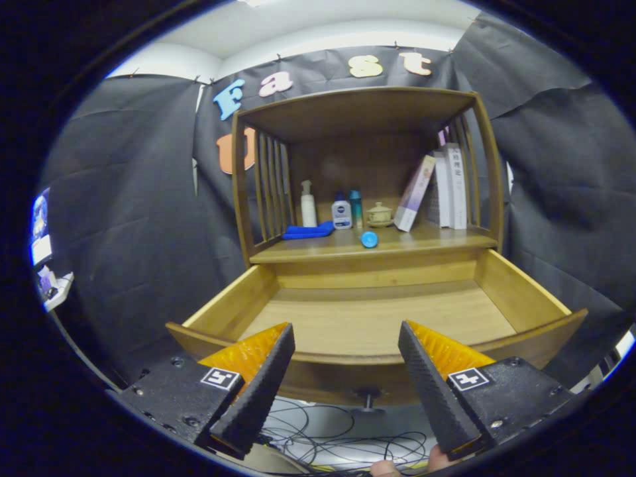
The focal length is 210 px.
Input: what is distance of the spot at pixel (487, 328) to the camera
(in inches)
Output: about 8.9 in
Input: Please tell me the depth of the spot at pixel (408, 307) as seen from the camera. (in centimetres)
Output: about 36.0 cm
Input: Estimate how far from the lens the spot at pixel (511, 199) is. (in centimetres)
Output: about 71.0 cm
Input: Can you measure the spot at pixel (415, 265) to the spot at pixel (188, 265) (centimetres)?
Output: about 112.9 cm
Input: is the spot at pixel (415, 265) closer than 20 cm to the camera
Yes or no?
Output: no
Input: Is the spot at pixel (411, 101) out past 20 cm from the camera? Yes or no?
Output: yes
